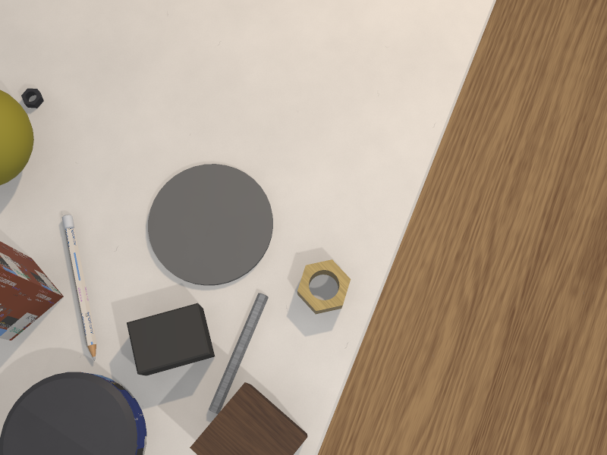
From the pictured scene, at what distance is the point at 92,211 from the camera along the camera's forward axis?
49.1 cm

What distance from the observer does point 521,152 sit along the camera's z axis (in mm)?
1279

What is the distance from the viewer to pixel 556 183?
4.143 ft

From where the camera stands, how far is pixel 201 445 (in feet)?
1.322

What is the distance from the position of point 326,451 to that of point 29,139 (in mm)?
838

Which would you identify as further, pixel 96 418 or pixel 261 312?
pixel 261 312

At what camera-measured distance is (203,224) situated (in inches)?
19.07

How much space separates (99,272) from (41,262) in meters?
0.042

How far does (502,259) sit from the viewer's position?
1.227 meters

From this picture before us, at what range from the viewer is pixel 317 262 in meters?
0.464

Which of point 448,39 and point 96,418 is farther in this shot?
point 448,39

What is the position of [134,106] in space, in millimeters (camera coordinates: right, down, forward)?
(-127, -91, 512)

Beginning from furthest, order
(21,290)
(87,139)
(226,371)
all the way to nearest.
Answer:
(87,139)
(226,371)
(21,290)

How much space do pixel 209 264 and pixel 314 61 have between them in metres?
0.176

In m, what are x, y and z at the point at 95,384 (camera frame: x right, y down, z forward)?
(-0.130, 0.098, 0.426)

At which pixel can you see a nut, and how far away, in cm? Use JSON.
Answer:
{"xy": [29, 95], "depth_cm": 51.1}

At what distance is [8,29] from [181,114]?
155mm

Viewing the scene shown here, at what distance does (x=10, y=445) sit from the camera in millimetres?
417
